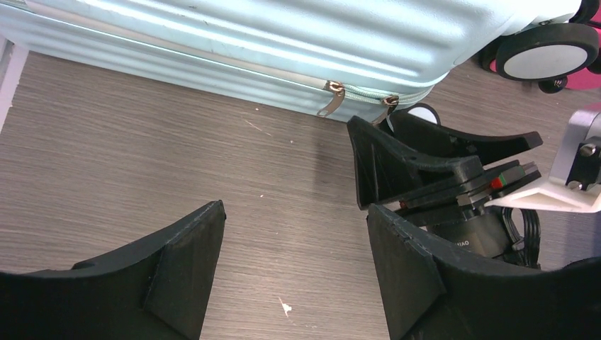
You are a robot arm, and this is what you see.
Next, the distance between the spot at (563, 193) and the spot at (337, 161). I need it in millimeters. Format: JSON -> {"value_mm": 236}
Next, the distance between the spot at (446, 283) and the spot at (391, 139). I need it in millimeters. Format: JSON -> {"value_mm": 176}
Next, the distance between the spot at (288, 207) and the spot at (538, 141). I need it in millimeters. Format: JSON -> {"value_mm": 238}
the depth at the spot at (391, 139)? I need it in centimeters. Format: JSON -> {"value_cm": 23.5}
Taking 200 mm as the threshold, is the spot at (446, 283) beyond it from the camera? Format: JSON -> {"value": false}
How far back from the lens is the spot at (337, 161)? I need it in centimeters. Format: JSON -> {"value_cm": 37.2}
